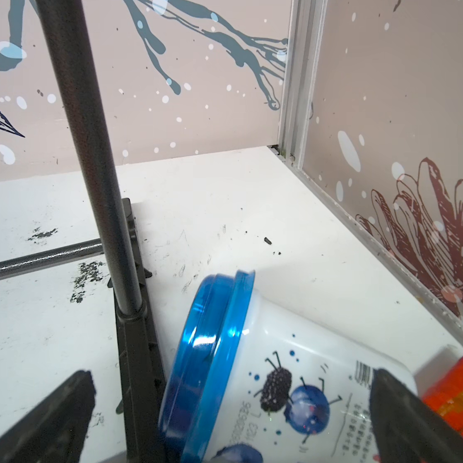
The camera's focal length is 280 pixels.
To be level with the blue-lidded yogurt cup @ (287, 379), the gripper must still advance 0.021 meters.
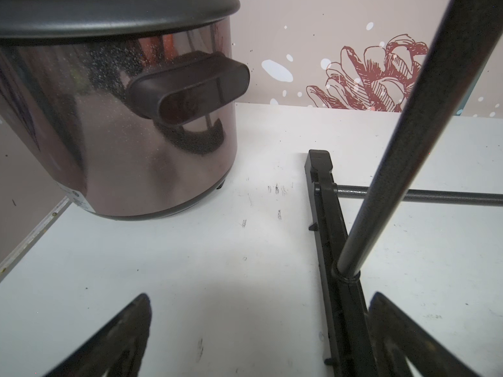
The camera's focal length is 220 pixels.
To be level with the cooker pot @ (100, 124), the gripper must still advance 0.075 meters.
